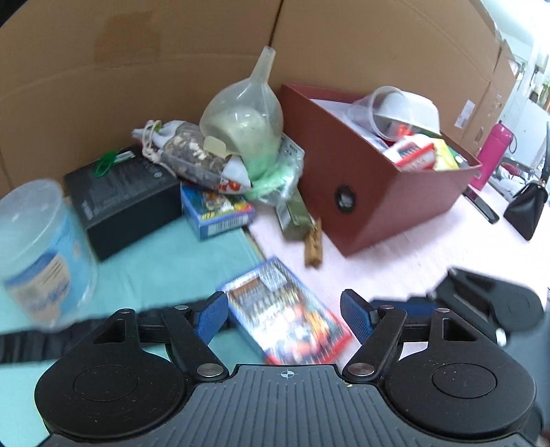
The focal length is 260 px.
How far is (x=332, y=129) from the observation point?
0.217 meters

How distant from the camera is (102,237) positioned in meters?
0.172

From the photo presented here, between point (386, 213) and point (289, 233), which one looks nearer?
point (386, 213)

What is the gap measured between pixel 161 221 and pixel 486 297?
0.901 ft

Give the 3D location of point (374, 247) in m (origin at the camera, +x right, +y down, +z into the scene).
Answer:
(0.096, 0.014, 0.267)

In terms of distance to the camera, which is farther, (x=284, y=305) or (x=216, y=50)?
(x=216, y=50)

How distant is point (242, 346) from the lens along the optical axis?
0.552 feet

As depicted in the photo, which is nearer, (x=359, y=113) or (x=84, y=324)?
(x=84, y=324)

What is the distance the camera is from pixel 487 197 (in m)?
0.530

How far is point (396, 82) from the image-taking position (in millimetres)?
352

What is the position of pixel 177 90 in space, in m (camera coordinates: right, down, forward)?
(-0.116, -0.153, 0.226)

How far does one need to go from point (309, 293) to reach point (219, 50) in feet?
0.843

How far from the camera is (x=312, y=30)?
0.237 meters

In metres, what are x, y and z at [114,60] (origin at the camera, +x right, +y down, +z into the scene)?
(-0.166, -0.168, 0.163)

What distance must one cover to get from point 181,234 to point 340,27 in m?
0.314

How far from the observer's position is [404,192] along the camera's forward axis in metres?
0.203

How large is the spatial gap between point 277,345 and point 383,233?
0.164 metres

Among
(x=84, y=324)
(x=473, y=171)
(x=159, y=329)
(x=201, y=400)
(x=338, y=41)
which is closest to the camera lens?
(x=201, y=400)

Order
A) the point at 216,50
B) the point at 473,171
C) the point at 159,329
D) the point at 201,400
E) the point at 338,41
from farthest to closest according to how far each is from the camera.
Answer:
the point at 473,171
the point at 338,41
the point at 216,50
the point at 159,329
the point at 201,400

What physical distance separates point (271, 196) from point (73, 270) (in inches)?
7.13

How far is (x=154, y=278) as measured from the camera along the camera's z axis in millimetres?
188

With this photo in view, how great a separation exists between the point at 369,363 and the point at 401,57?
1.457 ft

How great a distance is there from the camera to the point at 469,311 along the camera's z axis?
131 millimetres
